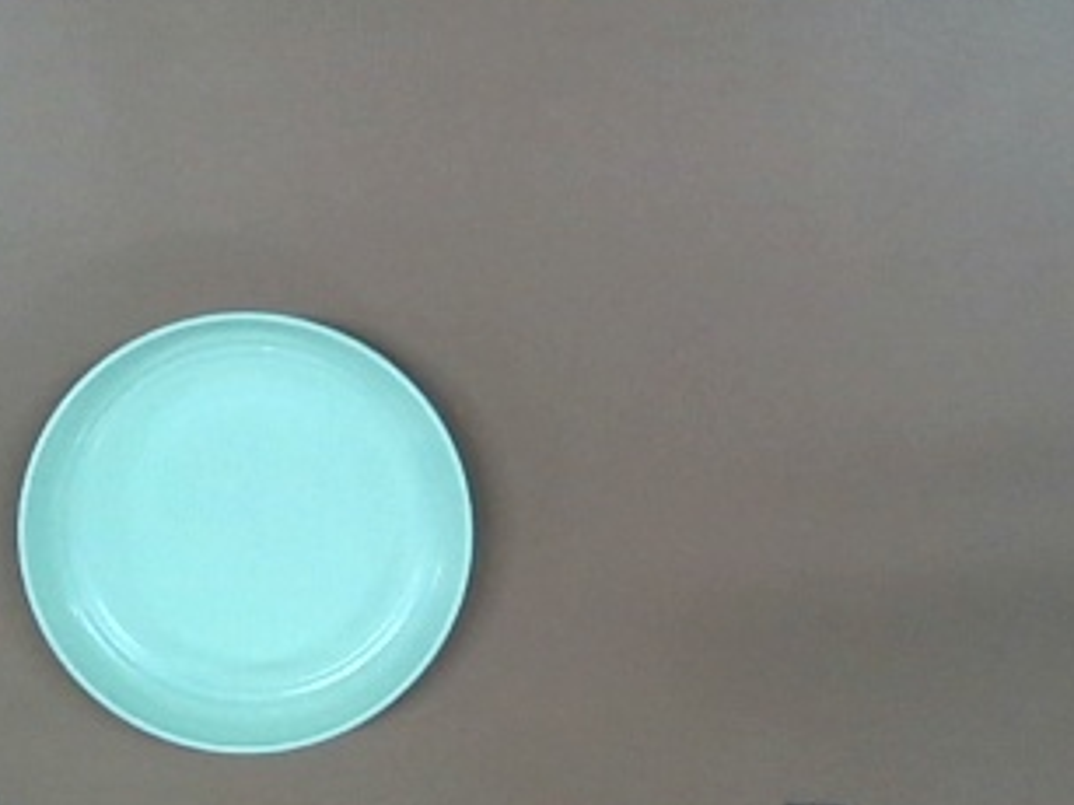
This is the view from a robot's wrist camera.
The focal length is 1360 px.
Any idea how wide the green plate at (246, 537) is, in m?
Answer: 0.20 m
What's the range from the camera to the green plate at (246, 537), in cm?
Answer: 62 cm
